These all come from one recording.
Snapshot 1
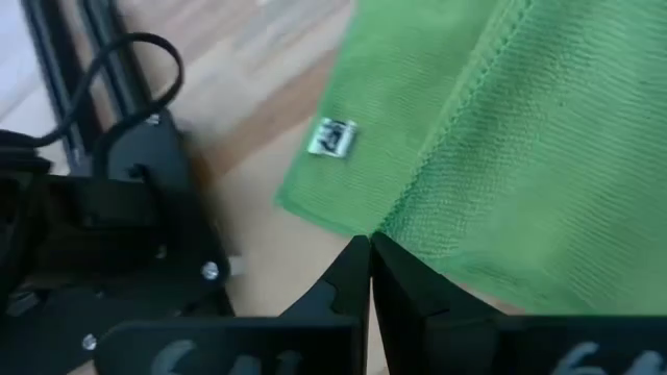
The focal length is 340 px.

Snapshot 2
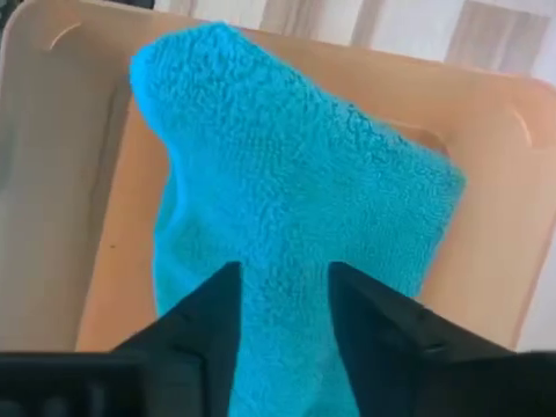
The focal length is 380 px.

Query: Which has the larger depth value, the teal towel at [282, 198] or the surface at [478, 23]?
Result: the surface at [478, 23]
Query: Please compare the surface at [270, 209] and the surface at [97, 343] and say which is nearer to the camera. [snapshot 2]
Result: the surface at [270, 209]
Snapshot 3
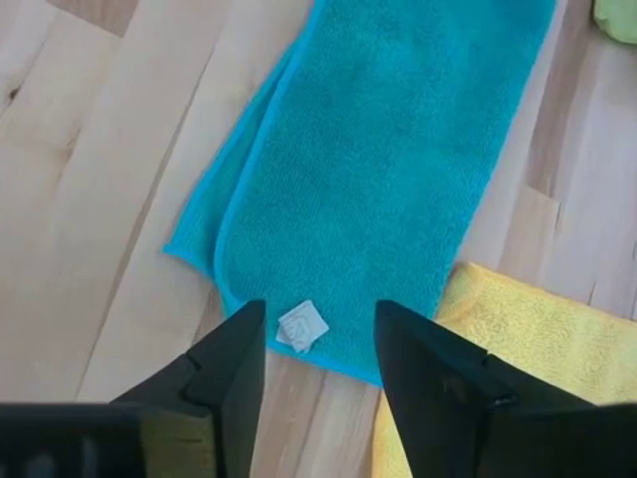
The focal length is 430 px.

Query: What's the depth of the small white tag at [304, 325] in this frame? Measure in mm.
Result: 233 mm
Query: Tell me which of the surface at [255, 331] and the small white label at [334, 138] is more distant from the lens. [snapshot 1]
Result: the small white label at [334, 138]
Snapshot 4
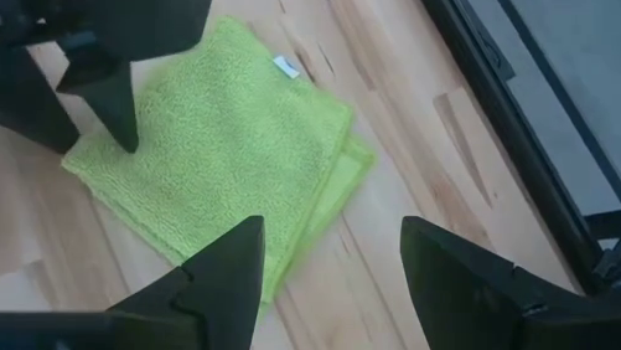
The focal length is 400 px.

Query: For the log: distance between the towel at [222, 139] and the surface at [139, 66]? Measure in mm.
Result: 77 mm
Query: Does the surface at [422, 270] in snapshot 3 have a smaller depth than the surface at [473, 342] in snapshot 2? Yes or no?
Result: no
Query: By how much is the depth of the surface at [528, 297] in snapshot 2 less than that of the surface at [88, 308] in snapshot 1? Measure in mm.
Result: 37 mm
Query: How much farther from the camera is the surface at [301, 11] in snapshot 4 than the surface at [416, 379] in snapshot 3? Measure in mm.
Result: 250 mm
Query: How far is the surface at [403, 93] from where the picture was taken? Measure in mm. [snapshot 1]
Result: 186 mm
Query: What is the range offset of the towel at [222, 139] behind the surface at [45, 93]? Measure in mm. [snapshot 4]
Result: 65 mm
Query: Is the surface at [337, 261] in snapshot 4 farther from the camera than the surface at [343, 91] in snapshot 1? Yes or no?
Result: yes
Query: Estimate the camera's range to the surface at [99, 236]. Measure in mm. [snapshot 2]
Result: 194 mm
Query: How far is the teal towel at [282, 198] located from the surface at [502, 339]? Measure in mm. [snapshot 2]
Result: 148 mm
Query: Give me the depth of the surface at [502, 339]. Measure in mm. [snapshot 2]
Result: 189 mm
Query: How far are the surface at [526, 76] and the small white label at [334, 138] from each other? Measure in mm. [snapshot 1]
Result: 102 mm
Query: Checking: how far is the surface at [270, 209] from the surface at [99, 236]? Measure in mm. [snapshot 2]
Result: 125 mm
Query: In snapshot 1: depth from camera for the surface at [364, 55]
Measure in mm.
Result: 196 mm
